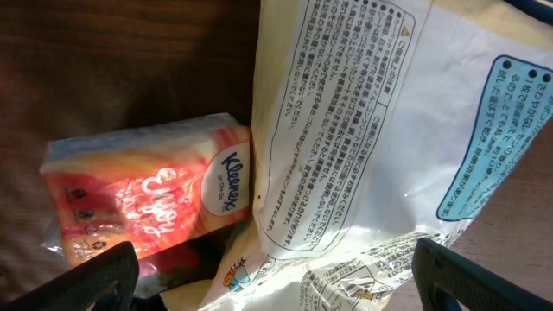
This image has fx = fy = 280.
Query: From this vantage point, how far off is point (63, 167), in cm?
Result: Approx. 8.8 cm.
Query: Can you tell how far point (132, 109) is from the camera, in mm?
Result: Approx. 140 mm.
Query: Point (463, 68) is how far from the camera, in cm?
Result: Approx. 9.0 cm.
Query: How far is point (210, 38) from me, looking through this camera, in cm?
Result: Approx. 12.1 cm.
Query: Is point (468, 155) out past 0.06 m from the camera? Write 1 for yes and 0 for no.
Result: 1
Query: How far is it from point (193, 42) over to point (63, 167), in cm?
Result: Approx. 7.1 cm.
